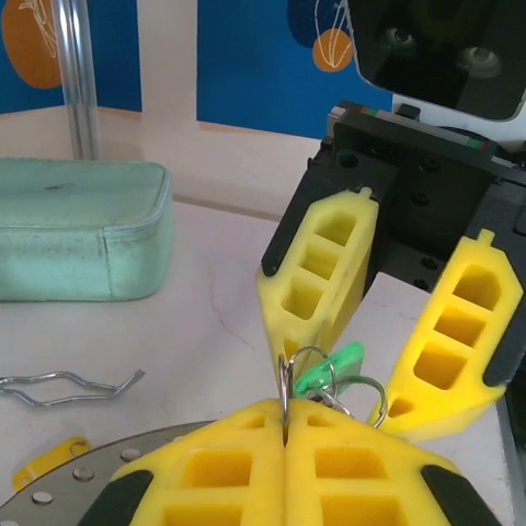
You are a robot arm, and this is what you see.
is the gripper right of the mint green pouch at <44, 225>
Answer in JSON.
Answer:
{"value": true}
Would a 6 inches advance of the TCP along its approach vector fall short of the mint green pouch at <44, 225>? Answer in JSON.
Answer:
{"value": true}
